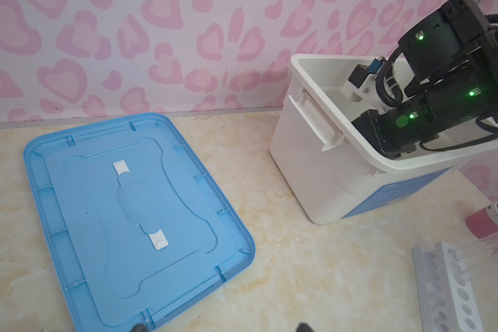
<question>If the blue lid located at (149, 239) were pushed directly away from the centre of the photo, which way would it move in the image, left or right?</question>
<answer>left</answer>
<question>If this photo were cropped to just its left half, would most of the white bin located at (344, 181) survive the crop?</question>
<answer>no</answer>
